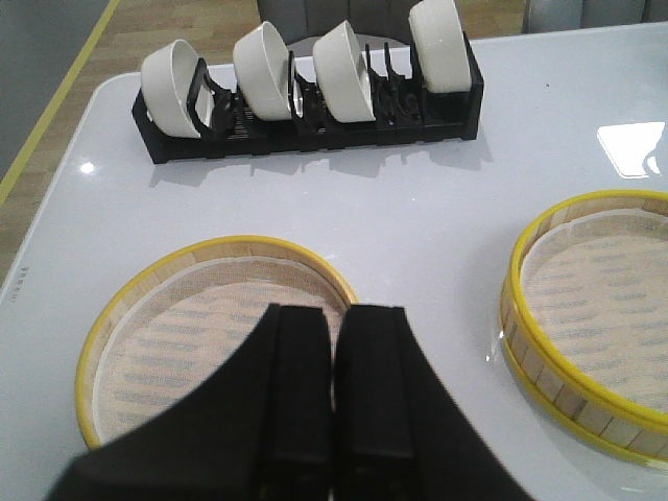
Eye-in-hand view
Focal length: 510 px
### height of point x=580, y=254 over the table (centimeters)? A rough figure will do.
3 cm

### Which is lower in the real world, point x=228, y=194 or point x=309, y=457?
point x=228, y=194

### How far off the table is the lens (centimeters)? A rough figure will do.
41 cm

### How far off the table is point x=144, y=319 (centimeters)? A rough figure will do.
3 cm

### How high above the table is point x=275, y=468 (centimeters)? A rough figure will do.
33 cm

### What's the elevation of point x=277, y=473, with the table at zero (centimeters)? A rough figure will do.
33 cm

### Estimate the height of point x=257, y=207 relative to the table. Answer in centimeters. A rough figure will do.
0 cm

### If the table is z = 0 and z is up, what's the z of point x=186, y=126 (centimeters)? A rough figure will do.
5 cm

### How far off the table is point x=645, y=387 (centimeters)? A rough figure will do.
3 cm

